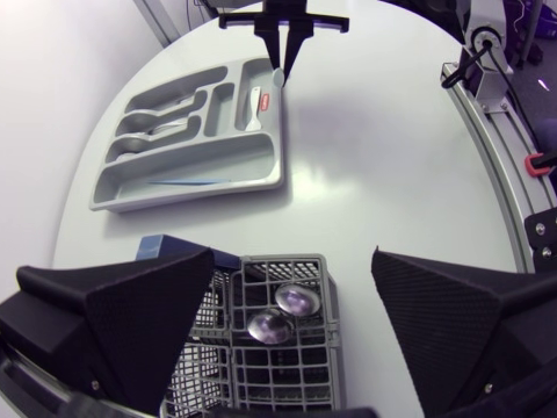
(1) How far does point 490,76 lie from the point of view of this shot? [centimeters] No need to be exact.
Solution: Approximately 23 centimeters
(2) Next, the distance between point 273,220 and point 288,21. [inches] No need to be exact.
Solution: Approximately 10 inches
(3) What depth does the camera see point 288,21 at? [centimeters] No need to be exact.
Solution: Approximately 26 centimeters
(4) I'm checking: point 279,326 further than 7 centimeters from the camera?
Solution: Yes
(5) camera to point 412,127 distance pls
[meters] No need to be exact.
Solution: Approximately 0.33 meters
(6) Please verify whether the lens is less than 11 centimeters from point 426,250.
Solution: No
